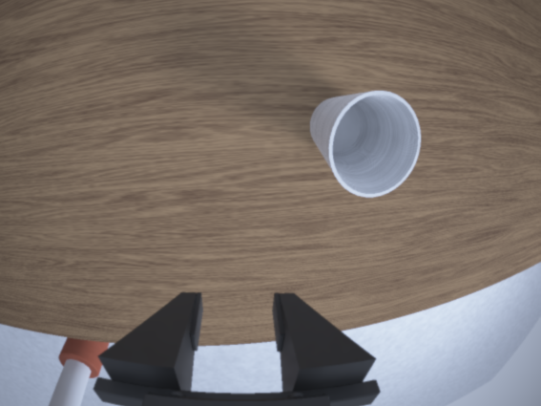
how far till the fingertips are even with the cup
About 19.3 cm.
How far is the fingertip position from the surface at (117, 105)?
Distance is 24.7 cm.
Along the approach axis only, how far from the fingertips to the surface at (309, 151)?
21.3 cm ahead.
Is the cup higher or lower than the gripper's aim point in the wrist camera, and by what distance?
Around 3.1 cm up, I think.
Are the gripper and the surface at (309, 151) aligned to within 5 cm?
Nope
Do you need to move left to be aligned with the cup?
Nope
